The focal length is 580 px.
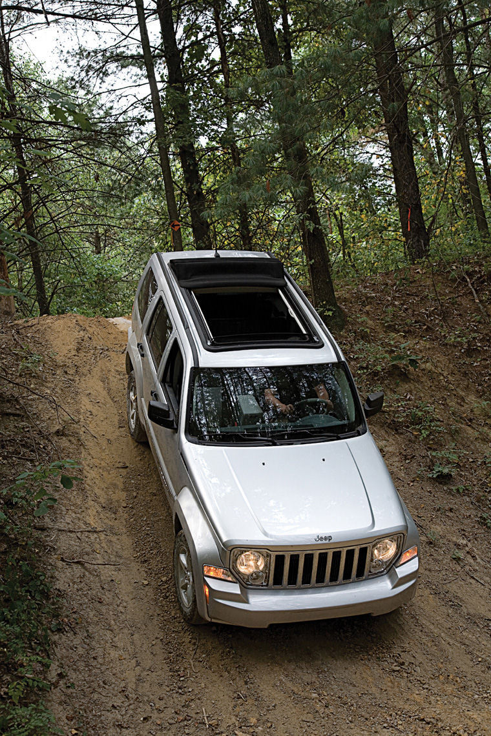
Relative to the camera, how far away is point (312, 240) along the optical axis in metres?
10.6

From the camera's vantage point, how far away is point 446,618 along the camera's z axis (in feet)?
16.8

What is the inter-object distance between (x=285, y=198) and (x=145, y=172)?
3.48m

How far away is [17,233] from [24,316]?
1101cm

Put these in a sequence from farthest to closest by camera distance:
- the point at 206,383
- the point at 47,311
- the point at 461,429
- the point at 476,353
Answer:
1. the point at 47,311
2. the point at 476,353
3. the point at 461,429
4. the point at 206,383

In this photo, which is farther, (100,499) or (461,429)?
(461,429)

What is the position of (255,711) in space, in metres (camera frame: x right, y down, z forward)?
(0.07, 2.32, 3.94)

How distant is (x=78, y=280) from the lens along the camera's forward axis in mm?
20188

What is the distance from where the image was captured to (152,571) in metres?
5.43

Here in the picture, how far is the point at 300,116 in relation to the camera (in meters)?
8.55

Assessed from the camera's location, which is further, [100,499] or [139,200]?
[139,200]

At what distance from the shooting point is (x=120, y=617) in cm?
480

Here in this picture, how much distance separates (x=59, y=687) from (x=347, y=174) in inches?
309

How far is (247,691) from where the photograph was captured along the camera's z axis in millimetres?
4098

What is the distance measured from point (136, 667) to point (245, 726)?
95 cm

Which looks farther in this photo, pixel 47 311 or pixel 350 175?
pixel 47 311

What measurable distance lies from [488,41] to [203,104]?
617 centimetres

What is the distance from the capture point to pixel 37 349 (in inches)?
383

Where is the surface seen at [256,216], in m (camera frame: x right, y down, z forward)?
(0.24, -3.23, 12.45)

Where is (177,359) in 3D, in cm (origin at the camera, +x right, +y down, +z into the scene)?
(-67, -9, 578)

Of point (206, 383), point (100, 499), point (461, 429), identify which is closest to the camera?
point (206, 383)

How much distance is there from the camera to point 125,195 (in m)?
13.3

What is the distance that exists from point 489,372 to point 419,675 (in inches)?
236
